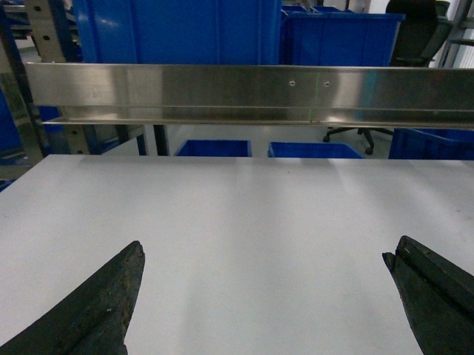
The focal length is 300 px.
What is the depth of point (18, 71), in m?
0.601
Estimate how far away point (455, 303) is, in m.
0.076
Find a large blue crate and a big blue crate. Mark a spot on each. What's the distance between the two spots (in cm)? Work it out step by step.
Large blue crate: at (121, 31), depth: about 46.3 cm
Big blue crate: at (449, 144), depth: about 84.6 cm
Gap in the image plane: about 78.7 cm
Depth gap = 84.6 - 46.3 = 38.3 cm
Distance = sqrt(gap in the image plane^2 + depth gap^2) = sqrt(78.7^2 + 38.3^2) = 87.5 cm
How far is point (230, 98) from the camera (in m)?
0.494
